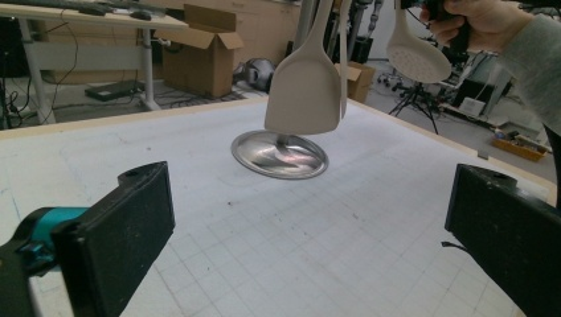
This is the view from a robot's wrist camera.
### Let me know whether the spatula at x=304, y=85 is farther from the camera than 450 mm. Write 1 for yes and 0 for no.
0

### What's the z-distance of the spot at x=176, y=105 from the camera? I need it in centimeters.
The spot at x=176, y=105 sits about 217.0 cm away.

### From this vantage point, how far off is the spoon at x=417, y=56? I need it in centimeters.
Close to 33.0 cm.

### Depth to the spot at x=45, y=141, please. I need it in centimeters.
The depth is 36.4 cm.

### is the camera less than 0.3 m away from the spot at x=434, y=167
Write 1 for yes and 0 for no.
0

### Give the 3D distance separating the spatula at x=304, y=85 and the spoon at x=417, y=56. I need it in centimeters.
The distance is about 13.4 cm.

